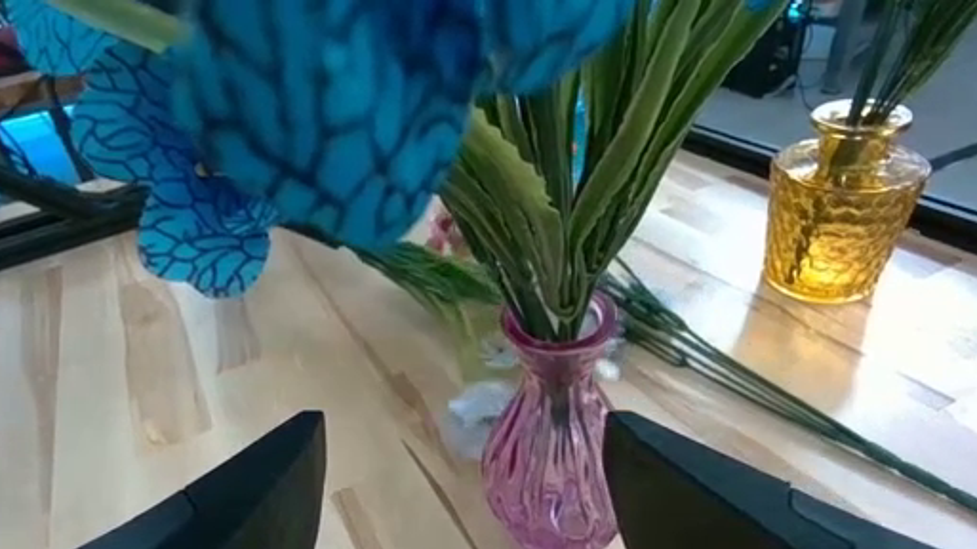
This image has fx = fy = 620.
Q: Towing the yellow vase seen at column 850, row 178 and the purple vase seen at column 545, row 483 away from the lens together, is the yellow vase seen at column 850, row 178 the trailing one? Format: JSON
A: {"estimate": "no"}
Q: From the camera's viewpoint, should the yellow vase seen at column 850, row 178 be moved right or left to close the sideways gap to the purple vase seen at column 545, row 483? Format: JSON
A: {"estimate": "left"}
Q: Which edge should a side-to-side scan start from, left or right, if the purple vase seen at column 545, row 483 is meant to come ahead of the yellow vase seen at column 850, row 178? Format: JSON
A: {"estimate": "left"}
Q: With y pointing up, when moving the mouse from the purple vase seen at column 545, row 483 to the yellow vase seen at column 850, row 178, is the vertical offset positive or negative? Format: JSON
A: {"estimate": "positive"}
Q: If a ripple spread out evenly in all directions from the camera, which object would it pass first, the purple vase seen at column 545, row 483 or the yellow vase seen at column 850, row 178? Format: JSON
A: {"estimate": "the purple vase"}
